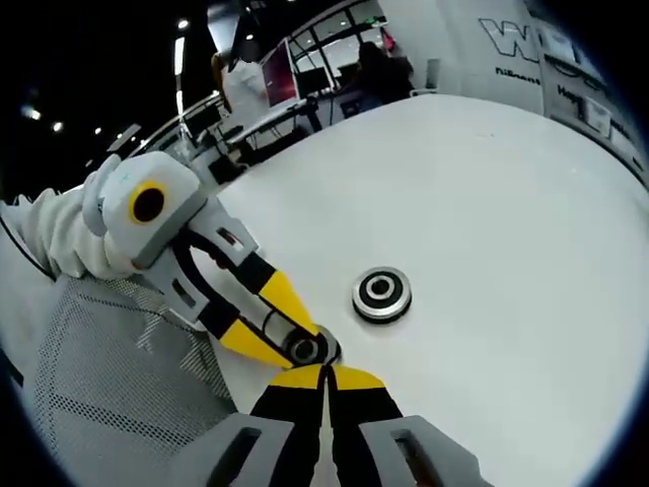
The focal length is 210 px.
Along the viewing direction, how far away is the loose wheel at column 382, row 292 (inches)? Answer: The camera is 5.7 inches from the loose wheel at column 382, row 292.
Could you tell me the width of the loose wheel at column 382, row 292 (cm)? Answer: roughly 4.2 centimetres
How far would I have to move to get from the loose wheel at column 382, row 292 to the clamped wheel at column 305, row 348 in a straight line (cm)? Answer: Approximately 6.5 centimetres.
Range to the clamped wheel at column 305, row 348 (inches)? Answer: About 5.3 inches from the camera.
